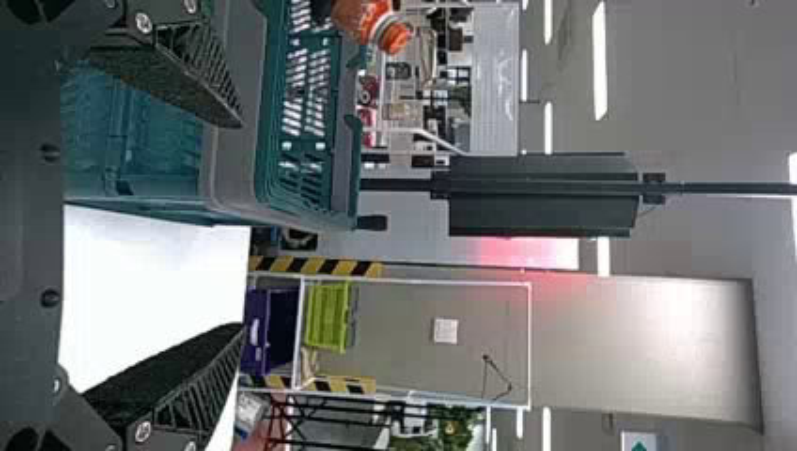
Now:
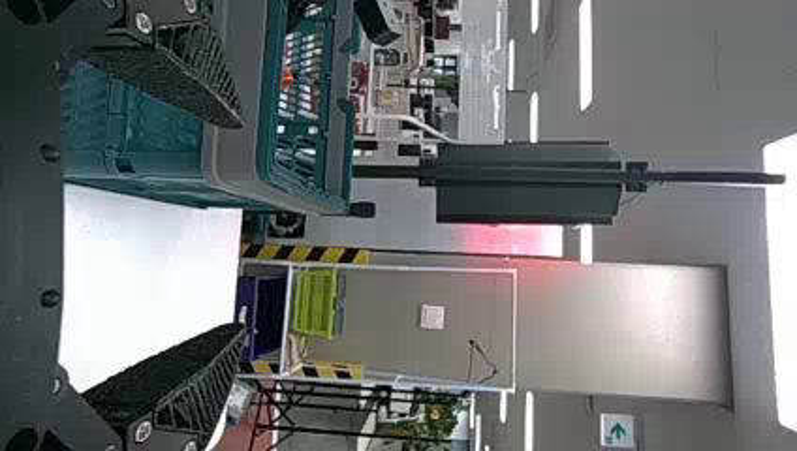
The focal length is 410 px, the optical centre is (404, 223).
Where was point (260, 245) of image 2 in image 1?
[273, 258]
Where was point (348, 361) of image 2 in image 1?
[360, 376]
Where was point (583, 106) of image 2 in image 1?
[598, 115]
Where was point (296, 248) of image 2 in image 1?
[308, 261]
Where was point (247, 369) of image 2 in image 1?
[259, 382]
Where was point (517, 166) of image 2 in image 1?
[531, 178]
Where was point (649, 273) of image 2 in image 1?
[669, 286]
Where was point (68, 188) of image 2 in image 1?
[68, 208]
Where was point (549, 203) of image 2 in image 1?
[564, 216]
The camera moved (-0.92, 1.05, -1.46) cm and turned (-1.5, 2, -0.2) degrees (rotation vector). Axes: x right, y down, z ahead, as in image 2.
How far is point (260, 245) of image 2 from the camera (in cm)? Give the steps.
Same point in image 1: (273, 258)
Lens distortion: small
With the camera's turn undone = (273, 258) rotated by (1.5, -2, 0.2) degrees = (257, 247)
Shift in x = 257 - 260 = -3 px, too small to triangulate
Estimated depth ≈ 243.6 cm
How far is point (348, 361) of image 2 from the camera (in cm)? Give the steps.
Same point in image 1: (360, 376)
Lens distortion: small
With the camera's turn undone = (360, 376) rotated by (1.5, -2, 0.2) degrees = (345, 364)
Shift in x = 345 - 348 = -3 px, too small to triangulate
Estimated depth ≈ 229.2 cm
